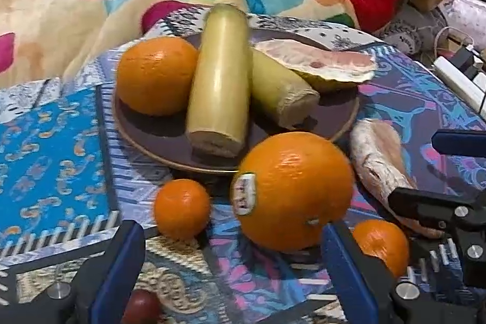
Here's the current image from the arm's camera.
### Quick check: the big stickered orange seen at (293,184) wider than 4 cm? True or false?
True

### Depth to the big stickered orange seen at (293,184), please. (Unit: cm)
13.8 cm

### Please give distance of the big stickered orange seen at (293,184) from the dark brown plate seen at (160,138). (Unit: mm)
117 mm

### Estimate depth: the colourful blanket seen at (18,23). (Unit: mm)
448 mm

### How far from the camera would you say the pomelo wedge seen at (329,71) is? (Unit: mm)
236 mm

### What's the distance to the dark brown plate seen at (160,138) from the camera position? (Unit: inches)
8.8 in

